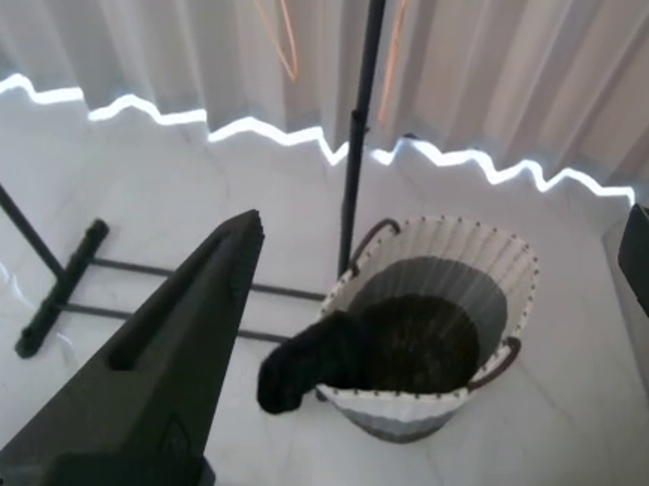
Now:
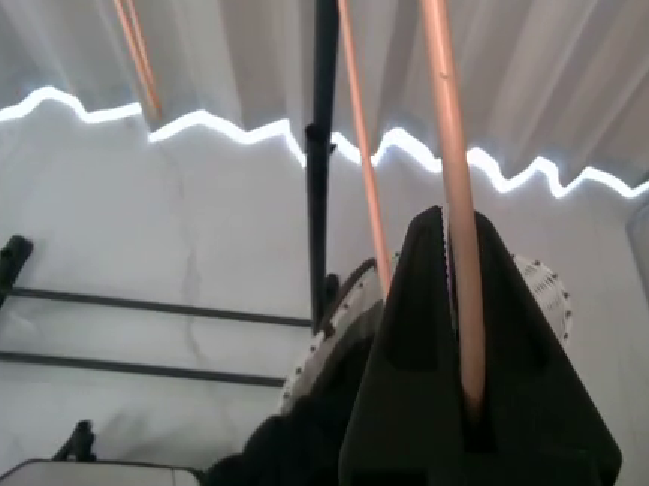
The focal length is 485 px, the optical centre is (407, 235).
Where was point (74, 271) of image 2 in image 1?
[140, 248]
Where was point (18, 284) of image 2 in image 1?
[98, 256]
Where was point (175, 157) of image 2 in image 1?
[223, 163]
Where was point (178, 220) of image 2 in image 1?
[225, 212]
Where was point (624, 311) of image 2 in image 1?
[598, 299]
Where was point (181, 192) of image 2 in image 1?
[227, 190]
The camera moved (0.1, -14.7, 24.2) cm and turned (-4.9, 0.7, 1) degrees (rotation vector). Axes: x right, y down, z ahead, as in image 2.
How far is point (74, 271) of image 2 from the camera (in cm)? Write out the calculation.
Match in image 1: (140, 248)
Lens distortion: too large to triangulate
Estimated depth ≈ 109.6 cm
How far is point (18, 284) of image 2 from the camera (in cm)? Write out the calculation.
Match in image 1: (98, 256)
Lens distortion: too large to triangulate
Estimated depth ≈ 105.9 cm
